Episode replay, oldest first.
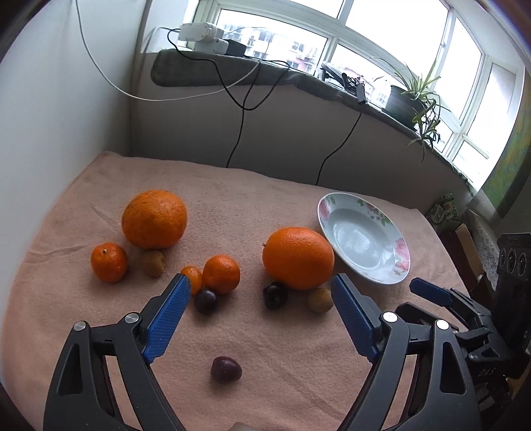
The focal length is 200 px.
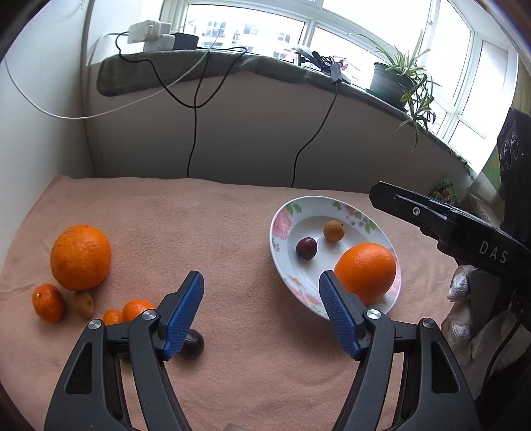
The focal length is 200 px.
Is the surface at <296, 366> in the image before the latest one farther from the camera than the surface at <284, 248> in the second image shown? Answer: No
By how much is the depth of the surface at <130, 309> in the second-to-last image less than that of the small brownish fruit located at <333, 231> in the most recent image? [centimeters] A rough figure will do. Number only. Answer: 10
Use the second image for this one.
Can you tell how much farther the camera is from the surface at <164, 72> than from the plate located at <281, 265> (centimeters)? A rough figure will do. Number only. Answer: 8
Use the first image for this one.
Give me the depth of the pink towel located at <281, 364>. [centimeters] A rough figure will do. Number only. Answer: 15
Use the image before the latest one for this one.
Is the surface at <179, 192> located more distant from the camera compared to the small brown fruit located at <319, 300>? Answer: Yes
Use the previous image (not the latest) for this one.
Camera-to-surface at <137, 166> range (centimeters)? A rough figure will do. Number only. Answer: 28
